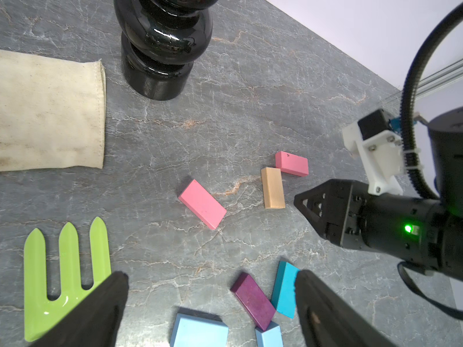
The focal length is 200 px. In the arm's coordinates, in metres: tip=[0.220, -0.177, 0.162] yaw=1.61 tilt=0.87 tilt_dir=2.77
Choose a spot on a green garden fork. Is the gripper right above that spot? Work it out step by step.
Green garden fork: pixel (44, 312)
Going straight down, the gripper lands at: (152, 256)
Gap right in the image ~ -0.093 m
Gap up in the image ~ -0.041 m
Image right, in the arm's axes = (cos(yaw), sin(yaw)) = (cos(1.61), sin(1.61)) = (-0.039, 0.999)
Image up, in the arm's axes = (-sin(yaw), cos(yaw)) = (-0.999, -0.039)
Move = gap right * image right + gap up * image up = -0.093 * (-0.039, 0.999) + (-0.041) * (-0.999, -0.039) = (0.045, -0.091) m
Target = tip + move = (0.220, -0.177) + (0.045, -0.091) = (0.265, -0.268) m
Length of the move = sqrt(0.045**2 + (-0.091)**2) = 0.102 m
Lined up (within 0.02 m)? 0.102 >= 0.02, so no
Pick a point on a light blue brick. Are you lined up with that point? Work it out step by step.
Light blue brick: pixel (283, 299)
Going straight down, the gripper lands at: (152, 256)
Gap right in the image ~ 0.174 m
Gap up in the image ~ -0.057 m
Image right, in the arm's axes = (cos(yaw), sin(yaw)) = (cos(1.61), sin(1.61)) = (-0.039, 0.999)
Image up, in the arm's axes = (-sin(yaw), cos(yaw)) = (-0.999, -0.039)
Move = gap right * image right + gap up * image up = 0.174 * (-0.039, 0.999) + (-0.057) * (-0.999, -0.039) = (0.050, 0.176) m
Target = tip + move = (0.220, -0.177) + (0.050, 0.176) = (0.270, -0.001) m
Length of the move = sqrt(0.050**2 + 0.176**2) = 0.183 m
Lined up (within 0.02 m)? 0.183 >= 0.02, so no
